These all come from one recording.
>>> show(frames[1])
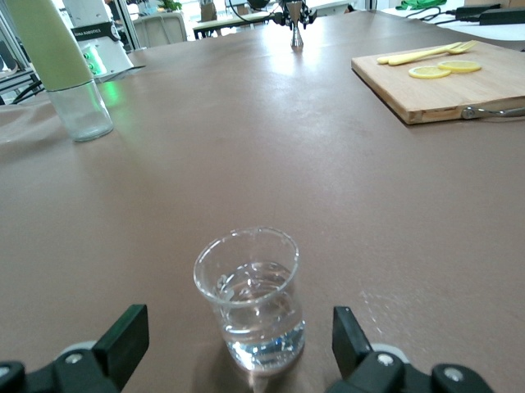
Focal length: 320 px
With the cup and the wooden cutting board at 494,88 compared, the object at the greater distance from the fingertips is the wooden cutting board.
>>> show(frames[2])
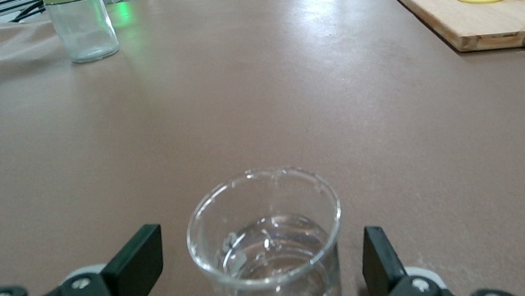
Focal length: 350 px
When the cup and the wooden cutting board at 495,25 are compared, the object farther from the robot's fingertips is the wooden cutting board.
